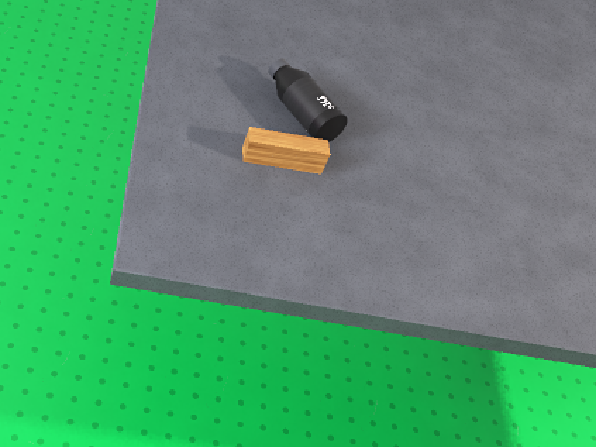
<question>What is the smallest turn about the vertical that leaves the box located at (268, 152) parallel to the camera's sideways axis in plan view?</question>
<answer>approximately 4°</answer>
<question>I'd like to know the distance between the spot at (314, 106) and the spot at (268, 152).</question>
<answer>approximately 0.101 m</answer>
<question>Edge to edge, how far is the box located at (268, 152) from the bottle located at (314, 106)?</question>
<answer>approximately 0.020 m</answer>
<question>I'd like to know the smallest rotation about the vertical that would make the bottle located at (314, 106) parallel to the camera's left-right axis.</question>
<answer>approximately 54°</answer>
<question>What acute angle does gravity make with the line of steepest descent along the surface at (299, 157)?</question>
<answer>approximately 1°</answer>
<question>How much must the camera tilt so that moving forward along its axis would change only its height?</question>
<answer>approximately 44°</answer>
